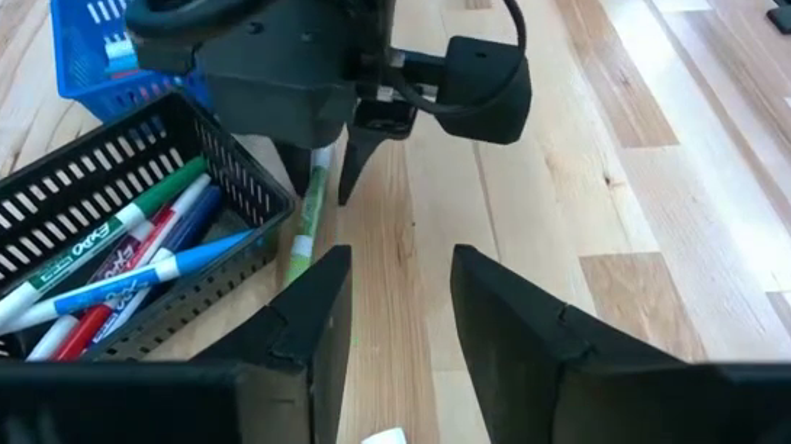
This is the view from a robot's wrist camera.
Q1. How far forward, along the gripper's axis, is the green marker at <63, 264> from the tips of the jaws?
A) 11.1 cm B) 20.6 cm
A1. A) 11.1 cm

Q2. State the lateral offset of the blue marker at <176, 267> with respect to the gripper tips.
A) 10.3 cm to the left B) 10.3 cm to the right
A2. A) 10.3 cm to the left

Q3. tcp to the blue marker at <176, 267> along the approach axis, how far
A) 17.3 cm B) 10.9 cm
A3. B) 10.9 cm

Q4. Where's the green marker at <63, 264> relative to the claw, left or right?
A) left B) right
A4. A) left

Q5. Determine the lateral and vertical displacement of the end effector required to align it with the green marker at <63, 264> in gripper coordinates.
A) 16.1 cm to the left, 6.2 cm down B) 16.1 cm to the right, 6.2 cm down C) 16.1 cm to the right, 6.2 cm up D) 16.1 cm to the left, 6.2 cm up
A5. A) 16.1 cm to the left, 6.2 cm down

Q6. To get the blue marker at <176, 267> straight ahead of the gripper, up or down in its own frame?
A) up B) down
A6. B) down

